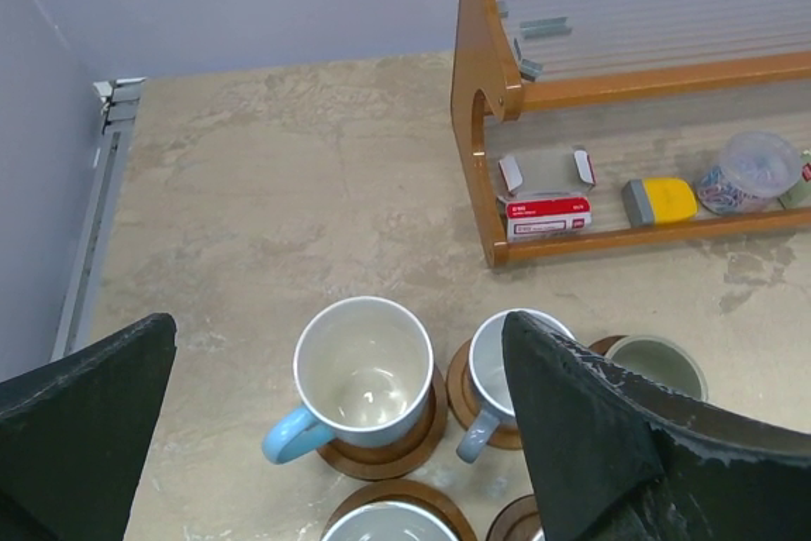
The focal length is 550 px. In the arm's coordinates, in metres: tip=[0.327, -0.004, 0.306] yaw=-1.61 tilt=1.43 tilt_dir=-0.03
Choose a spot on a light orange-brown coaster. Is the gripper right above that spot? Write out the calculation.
Light orange-brown coaster: pixel (390, 461)
Where the gripper would land: (384, 494)
Error right in the picture ≈ 0.005 m
Error up in the picture ≈ 0.021 m
Picture right, in the arm's axes = (cos(yaw), sin(yaw)) = (cos(-1.61), sin(-1.61)) = (-0.039, -0.999)
Picture up, in the arm's axes = (-sin(yaw), cos(yaw)) = (0.999, -0.039)
Move = error right × picture right + error up × picture up = 0.005 × (-0.039, -0.999) + 0.021 × (0.999, -0.039) = (0.021, -0.006) m
Goal = tip + move = (0.327, -0.004) + (0.021, -0.006) = (0.348, -0.010) m
Distance to move = √(0.021² + (-0.006)²) = 0.022 m
Lined up (within 0.02 m)? 0.022 ≥ 0.02, so no
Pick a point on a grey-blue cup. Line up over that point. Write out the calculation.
Grey-blue cup: pixel (487, 358)
Where the gripper would land: (384, 494)
Error right in the picture ≈ 0.070 m
Error up in the picture ≈ 0.067 m
Picture right, in the arm's axes = (cos(yaw), sin(yaw)) = (cos(-1.61), sin(-1.61)) = (-0.039, -0.999)
Picture up, in the arm's axes = (-sin(yaw), cos(yaw)) = (0.999, -0.039)
Move = error right × picture right + error up × picture up = 0.070 × (-0.039, -0.999) + 0.067 × (0.999, -0.039) = (0.064, -0.073) m
Goal = tip + move = (0.327, -0.004) + (0.064, -0.073) = (0.391, -0.077) m
Distance to move = √(0.064² + (-0.073)²) = 0.097 m
Lined up before moving (within 0.02 m)? 0.097 ≥ 0.02, so no
